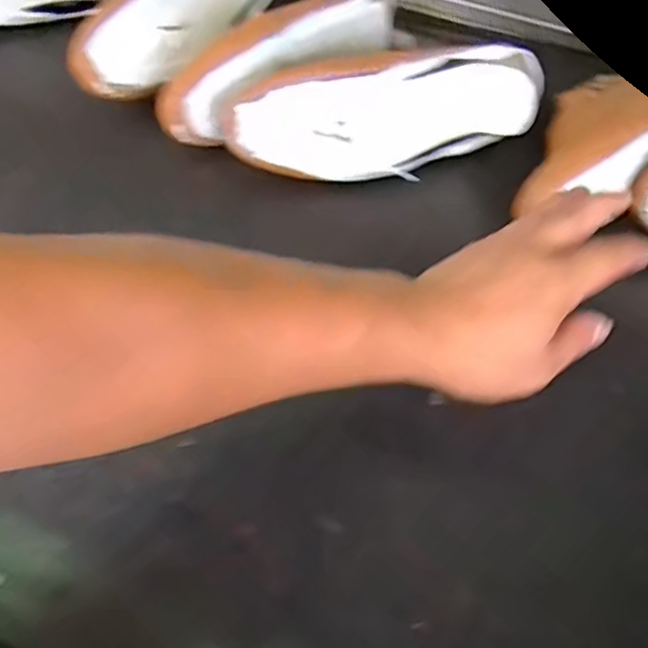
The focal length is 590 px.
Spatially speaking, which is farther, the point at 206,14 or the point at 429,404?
the point at 206,14

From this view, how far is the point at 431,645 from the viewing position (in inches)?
11.57

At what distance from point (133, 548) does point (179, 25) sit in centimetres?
44.6

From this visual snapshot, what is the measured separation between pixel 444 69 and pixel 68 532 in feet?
1.359

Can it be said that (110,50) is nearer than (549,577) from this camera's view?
No

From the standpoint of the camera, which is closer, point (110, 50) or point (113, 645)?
point (113, 645)

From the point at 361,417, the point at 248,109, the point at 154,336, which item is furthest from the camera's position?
the point at 248,109

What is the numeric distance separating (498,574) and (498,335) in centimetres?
13.3

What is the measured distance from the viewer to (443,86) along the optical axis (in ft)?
1.518

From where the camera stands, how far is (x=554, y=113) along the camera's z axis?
1.705ft

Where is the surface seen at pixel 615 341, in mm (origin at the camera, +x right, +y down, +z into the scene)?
(199, 12, 399)

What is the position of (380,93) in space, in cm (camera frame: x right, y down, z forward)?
(4.4, -18.0, 45.8)

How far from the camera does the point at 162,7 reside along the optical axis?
51.7cm

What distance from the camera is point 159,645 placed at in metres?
0.289

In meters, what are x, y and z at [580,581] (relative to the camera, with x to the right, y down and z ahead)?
(0.135, 0.136, 0.309)

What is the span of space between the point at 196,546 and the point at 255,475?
5.0cm

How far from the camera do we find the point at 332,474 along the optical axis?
0.345m

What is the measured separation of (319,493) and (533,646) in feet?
0.436

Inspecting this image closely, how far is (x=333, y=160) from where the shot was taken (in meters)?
0.476

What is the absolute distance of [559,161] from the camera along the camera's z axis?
43.3 cm

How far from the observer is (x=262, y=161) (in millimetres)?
475

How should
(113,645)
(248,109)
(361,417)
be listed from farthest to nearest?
(248,109) → (361,417) → (113,645)

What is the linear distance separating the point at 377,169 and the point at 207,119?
0.145 metres
